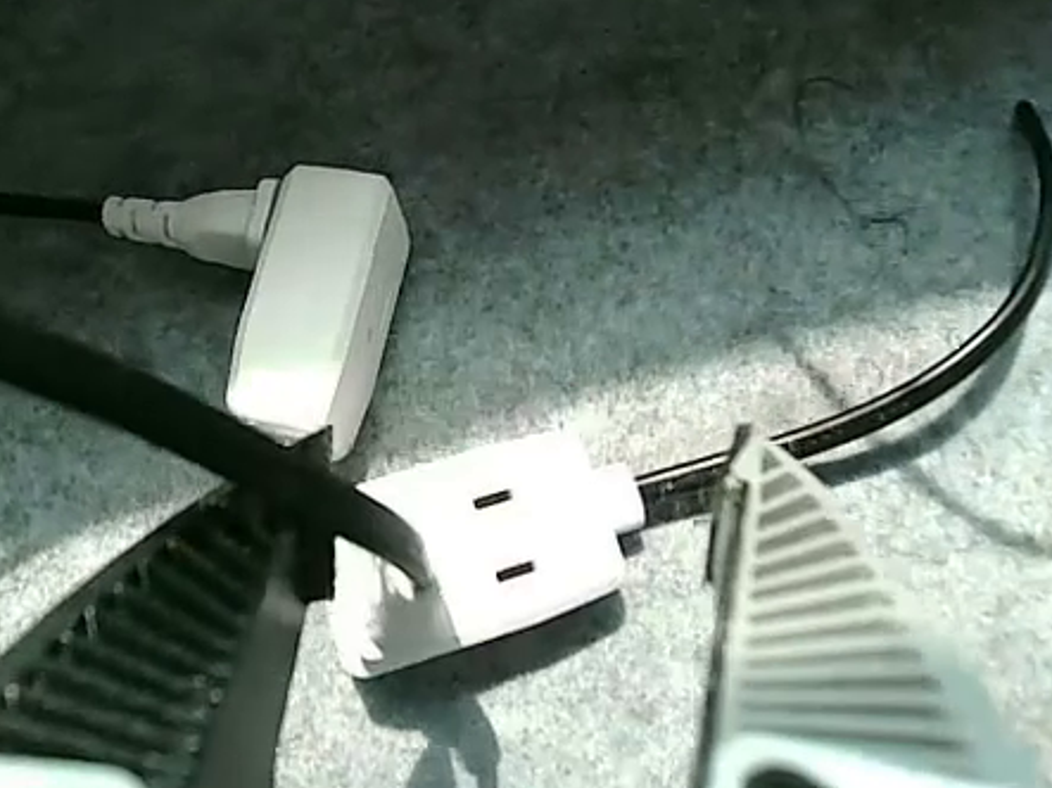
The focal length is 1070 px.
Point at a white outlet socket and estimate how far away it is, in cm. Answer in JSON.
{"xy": [492, 539], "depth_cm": 18.0}
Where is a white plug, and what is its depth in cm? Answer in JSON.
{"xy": [317, 302], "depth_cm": 18.5}
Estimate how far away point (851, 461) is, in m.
0.193
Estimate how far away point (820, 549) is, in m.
0.106
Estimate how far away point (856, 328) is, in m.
0.201
